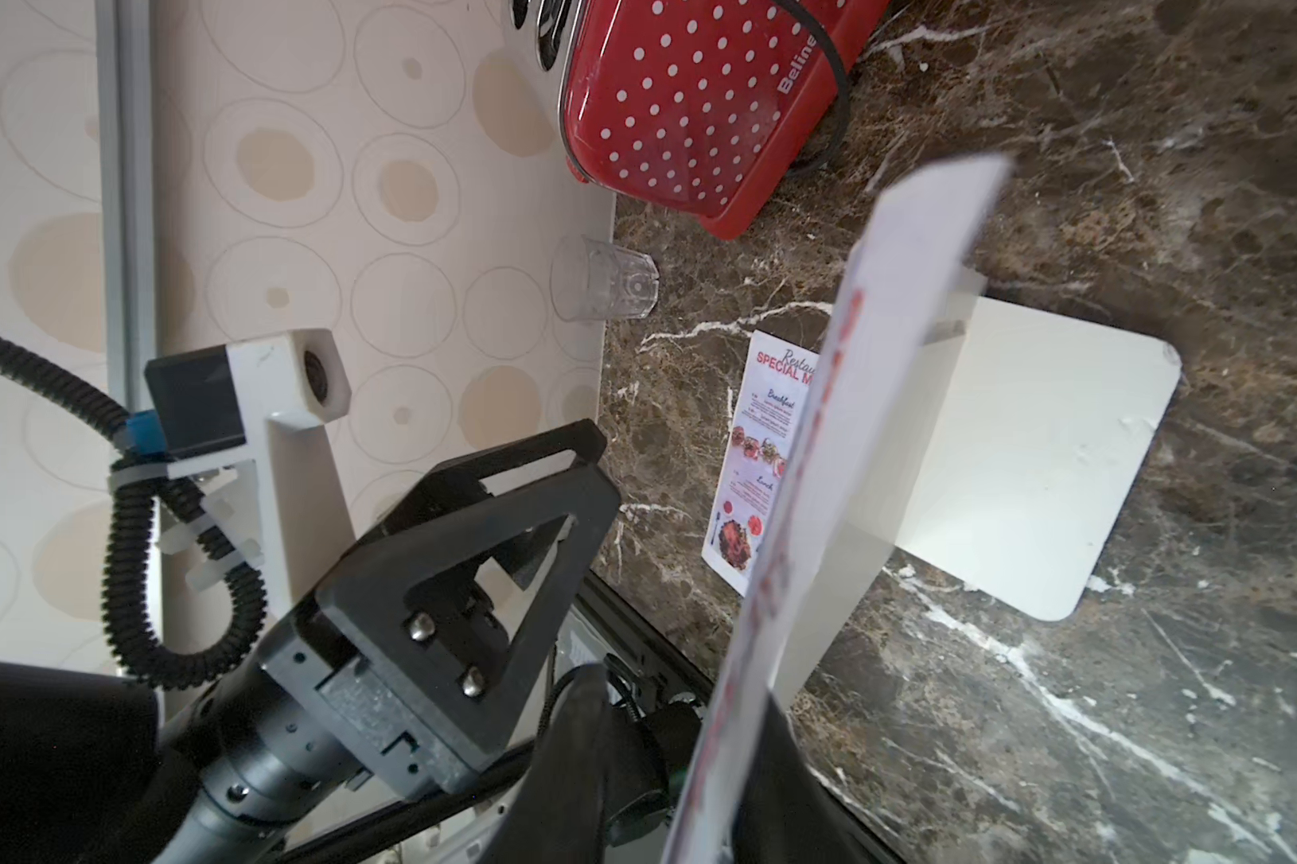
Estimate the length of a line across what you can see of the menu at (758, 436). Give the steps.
True size ≈ 20.6 cm
Edge pixels: (718, 573), (786, 343)
Size in pixels = √((786 − 718)² + (573 − 343)²) = 240 px
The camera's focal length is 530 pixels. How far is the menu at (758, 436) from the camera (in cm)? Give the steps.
Distance from the camera = focal length × true size / size in pixels = 530 × 20.6 / 240 = 45.5 cm
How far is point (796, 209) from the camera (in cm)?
42.1
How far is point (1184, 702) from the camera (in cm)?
24.9
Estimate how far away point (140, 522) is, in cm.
17.1
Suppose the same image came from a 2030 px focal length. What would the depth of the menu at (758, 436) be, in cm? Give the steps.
Distance from the camera = focal length × true size / size in pixels = 2030 × 20.6 / 240 = 174.2 cm
